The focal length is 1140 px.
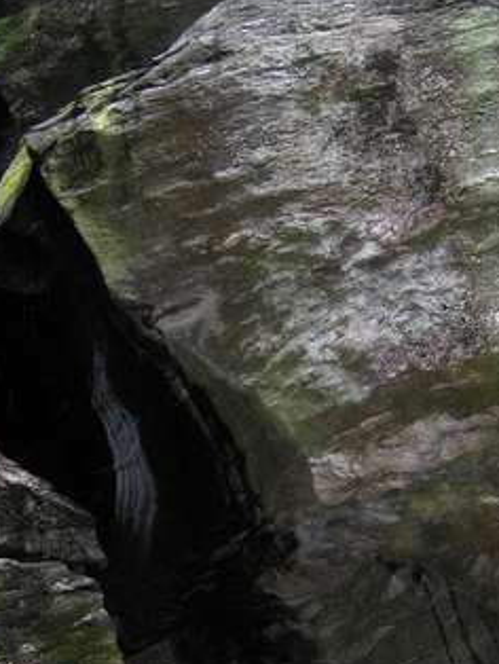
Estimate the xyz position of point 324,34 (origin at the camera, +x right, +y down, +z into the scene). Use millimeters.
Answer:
(658, -2619, 10328)

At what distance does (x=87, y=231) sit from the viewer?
1045 centimetres

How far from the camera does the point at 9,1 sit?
14.5m

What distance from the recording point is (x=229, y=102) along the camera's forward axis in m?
10.1

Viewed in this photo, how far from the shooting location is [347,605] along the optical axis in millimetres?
10338

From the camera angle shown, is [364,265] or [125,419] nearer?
[364,265]

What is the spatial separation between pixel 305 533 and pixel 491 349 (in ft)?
7.96

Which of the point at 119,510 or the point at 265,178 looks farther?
the point at 119,510

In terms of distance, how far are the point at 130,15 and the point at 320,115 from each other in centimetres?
409

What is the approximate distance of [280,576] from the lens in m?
10.4

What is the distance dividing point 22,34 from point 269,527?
7.30m

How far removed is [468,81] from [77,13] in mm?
5623

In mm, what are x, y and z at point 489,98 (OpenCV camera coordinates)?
(1973, -1918, 9644)

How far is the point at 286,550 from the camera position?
1028cm

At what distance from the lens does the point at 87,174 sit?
10550 mm

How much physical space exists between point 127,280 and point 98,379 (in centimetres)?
190

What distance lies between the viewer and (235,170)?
995 centimetres

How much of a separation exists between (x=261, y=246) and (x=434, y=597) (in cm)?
345

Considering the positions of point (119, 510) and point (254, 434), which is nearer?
point (254, 434)

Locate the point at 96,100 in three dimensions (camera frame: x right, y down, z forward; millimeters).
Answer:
(-1459, -2190, 10964)

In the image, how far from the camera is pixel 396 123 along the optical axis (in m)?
9.83
